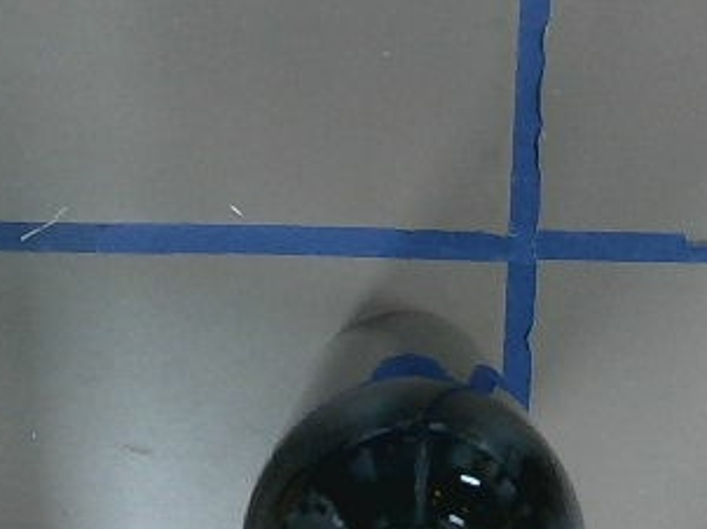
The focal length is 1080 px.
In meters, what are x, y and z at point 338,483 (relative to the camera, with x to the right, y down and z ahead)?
(-0.003, 0.043, 0.209)

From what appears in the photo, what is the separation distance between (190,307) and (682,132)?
17.5 cm

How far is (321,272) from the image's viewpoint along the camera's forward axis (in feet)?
1.20

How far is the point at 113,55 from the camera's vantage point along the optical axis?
1.192 ft

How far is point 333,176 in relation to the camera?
14.33 inches

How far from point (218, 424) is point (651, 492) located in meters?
0.15

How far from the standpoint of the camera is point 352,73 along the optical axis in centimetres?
36.1

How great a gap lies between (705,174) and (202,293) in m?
0.17

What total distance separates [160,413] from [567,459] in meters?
0.14

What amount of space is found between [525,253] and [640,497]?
0.09m

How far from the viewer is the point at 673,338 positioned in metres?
0.36

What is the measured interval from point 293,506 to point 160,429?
0.17 metres

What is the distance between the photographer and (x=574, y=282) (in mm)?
364

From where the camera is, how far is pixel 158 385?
372mm

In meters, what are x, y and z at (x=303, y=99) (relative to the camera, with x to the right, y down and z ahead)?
(-0.017, -0.054, 0.362)

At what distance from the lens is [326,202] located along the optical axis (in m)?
0.36

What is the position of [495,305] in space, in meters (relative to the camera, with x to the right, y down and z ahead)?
(0.048, 0.014, 0.365)

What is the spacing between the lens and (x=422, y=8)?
358mm
